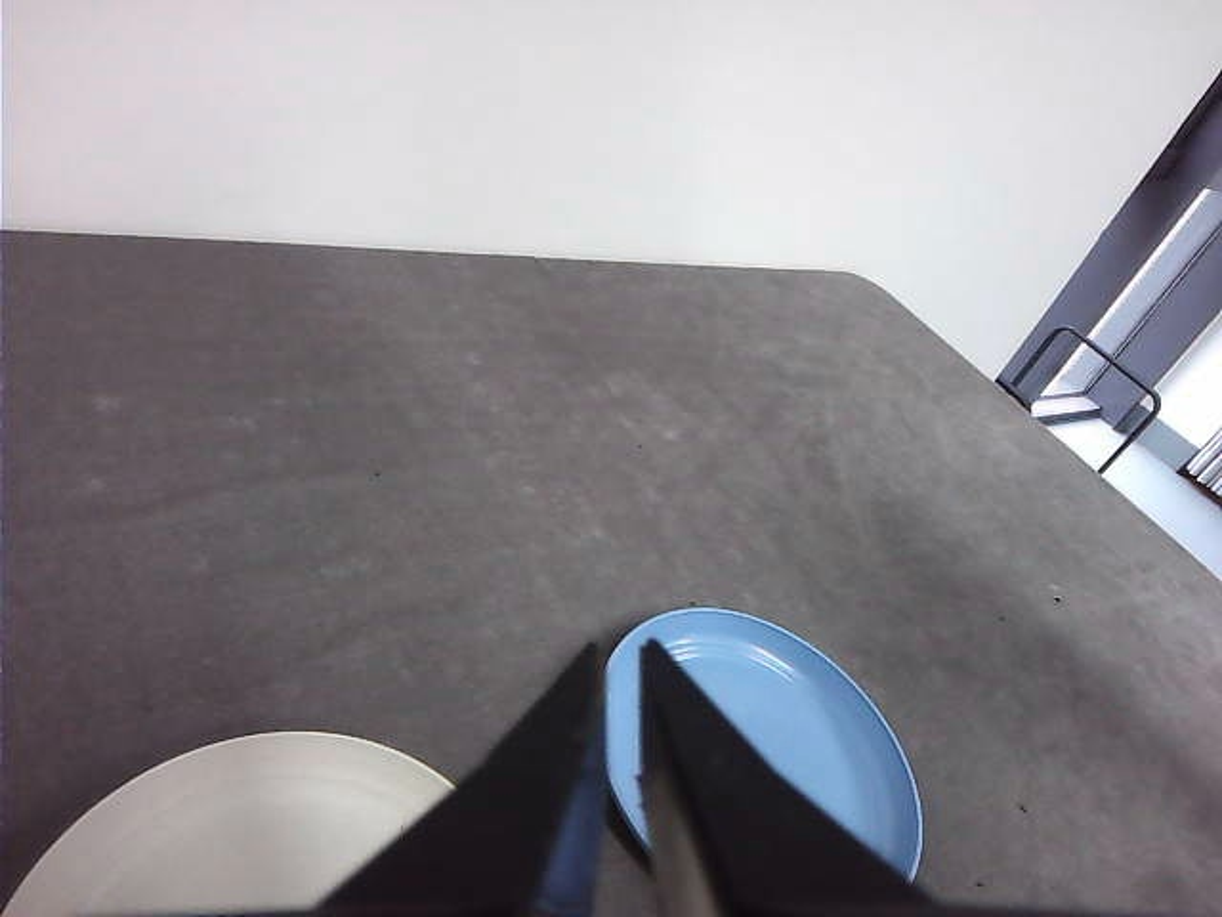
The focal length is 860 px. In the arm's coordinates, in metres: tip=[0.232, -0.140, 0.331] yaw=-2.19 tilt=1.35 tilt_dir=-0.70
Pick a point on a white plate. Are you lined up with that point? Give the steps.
White plate: at (231, 824)
Where the gripper would land, going straight down: below the picture
Gap right in the picture ≈ -0.085 m
Gap up in the picture ≈ 0.143 m
Picture right, in the arm's axes = (cos(yaw), sin(yaw)) = (cos(-2.19), sin(-2.19)) = (-0.580, -0.814)
Picture up, in the arm's axes = (-sin(yaw), cos(yaw)) = (0.814, -0.580)
Move = gap right × picture right + gap up × picture up = -0.085 × (-0.580, -0.814) + 0.143 × (0.814, -0.580) = (0.166, -0.014) m
Goal = tip + move = (0.232, -0.140) + (0.166, -0.014) = (0.398, -0.154) m
Distance to move = √(0.166² + (-0.014)²) = 0.167 m
Lined up (within 0.02 m)? 0.167 ≥ 0.02, so no
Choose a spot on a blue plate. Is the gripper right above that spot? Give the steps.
Blue plate: at (783, 734)
Where the gripper would land, going straight down: below the picture
Gap right in the picture ≈ 0.201 m
Gap up in the picture ≈ 0.265 m
Picture right, in the arm's axes = (cos(yaw), sin(yaw)) = (cos(-2.19), sin(-2.19)) = (-0.580, -0.814)
Picture up, in the arm's axes = (-sin(yaw), cos(yaw)) = (0.814, -0.580)
Move = gap right × picture right + gap up × picture up = 0.201 × (-0.580, -0.814) + 0.265 × (0.814, -0.580) = (0.099, -0.317) m
Goal = tip + move = (0.232, -0.140) + (0.099, -0.317) = (0.331, -0.457) m
Distance to move = √(0.099² + (-0.317)²) = 0.332 m
Lined up (within 0.02 m)? 0.332 ≥ 0.02, so no
